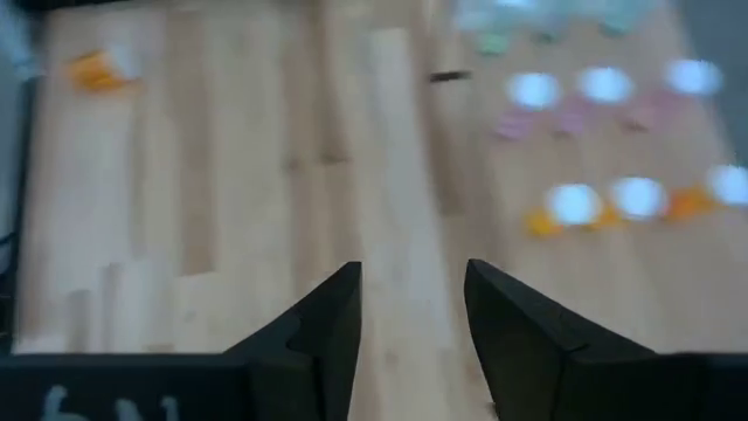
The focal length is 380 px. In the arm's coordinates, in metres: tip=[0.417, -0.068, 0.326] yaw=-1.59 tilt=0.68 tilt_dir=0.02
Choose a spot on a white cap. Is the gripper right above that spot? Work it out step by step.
White cap: pixel (582, 212)
Where the gripper would land: (396, 321)
Error right in the picture ≈ 0.190 m
Error up in the picture ≈ 0.105 m
Picture right, in the arm's axes = (cos(yaw), sin(yaw)) = (cos(-1.59), sin(-1.59)) = (-0.019, -1.000)
Picture up, in the arm's axes = (-sin(yaw), cos(yaw)) = (1.000, -0.019)
Move = error right × picture right + error up × picture up = 0.190 × (-0.019, -1.000) + 0.105 × (1.000, -0.019) = (0.101, -0.192) m
New position = tip + move = (0.417, -0.068) + (0.101, -0.192) = (0.518, -0.260) m
Length of the move = √(0.101² + (-0.192)²) = 0.217 m
Lined up (within 0.02 m)? 0.217 ≥ 0.02, so no
